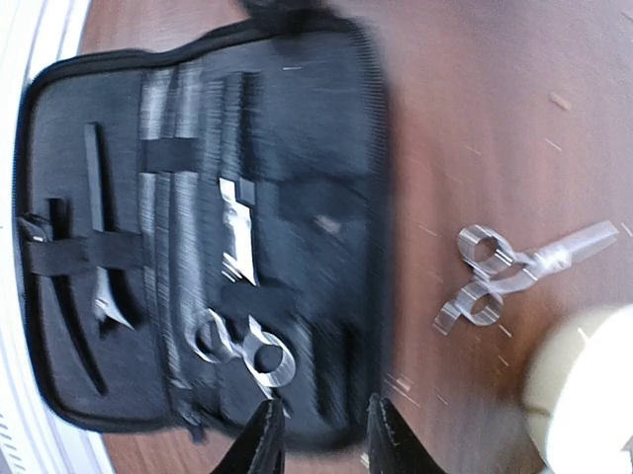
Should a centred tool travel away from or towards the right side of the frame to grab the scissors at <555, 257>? towards
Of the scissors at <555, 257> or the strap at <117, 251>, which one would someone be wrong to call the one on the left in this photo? the scissors
